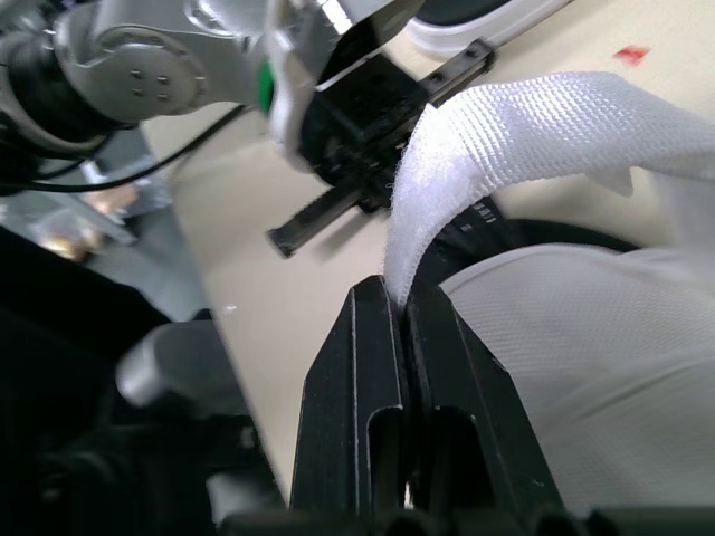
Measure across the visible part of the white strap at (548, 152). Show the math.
Physical span ≈ 5.5 cm
Endpoints: (391, 214), (671, 104)
Span in pixels = sqrt((671 - 391)^2 + (214 - 104)^2) = 301 px
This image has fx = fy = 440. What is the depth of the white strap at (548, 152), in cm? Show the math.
Distance from the camera = focal length * physical span / span in pixels = 440 * 5.5 / 301 = 8.0 cm
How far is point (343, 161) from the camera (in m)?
0.19
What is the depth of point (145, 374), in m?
0.38
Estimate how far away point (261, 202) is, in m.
0.28
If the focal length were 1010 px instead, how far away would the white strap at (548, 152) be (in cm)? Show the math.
Distance from the camera = focal length * physical span / span in pixels = 1010 * 5.5 / 301 = 18.5 cm
